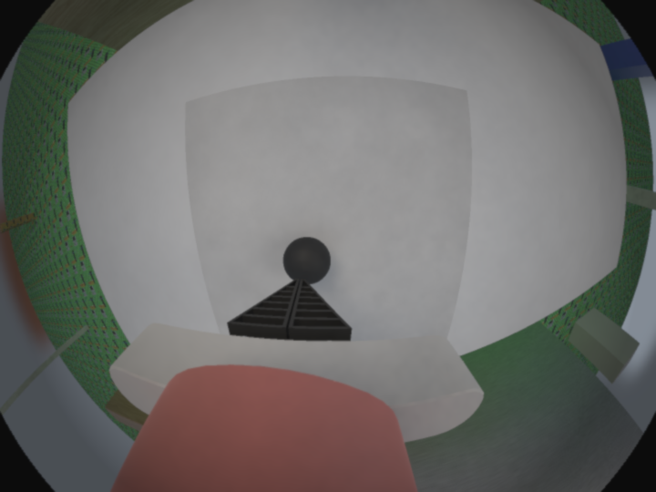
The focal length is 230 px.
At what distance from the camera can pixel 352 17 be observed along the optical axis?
139 millimetres

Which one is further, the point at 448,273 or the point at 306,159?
the point at 448,273

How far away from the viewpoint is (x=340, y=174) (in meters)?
0.186

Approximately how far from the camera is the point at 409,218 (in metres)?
0.197

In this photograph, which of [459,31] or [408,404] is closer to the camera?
[408,404]

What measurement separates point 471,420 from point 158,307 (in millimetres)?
677

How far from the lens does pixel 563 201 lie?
0.186m

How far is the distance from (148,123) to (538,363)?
979 mm

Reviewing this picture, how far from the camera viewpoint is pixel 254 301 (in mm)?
223

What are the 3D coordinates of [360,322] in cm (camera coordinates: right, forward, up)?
(3.4, 23.0, -8.1)

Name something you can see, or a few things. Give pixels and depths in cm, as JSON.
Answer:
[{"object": "ball", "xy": [307, 260], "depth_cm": 16.8}]

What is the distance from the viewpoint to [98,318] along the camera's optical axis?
1.022 m

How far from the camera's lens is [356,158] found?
0.597 feet

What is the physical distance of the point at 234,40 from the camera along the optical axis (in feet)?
0.477

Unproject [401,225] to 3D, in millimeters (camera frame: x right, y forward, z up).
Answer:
(66, 199, 19)

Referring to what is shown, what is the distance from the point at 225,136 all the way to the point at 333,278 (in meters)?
0.166

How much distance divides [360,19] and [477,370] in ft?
2.597

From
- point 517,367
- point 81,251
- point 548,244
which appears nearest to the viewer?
point 548,244
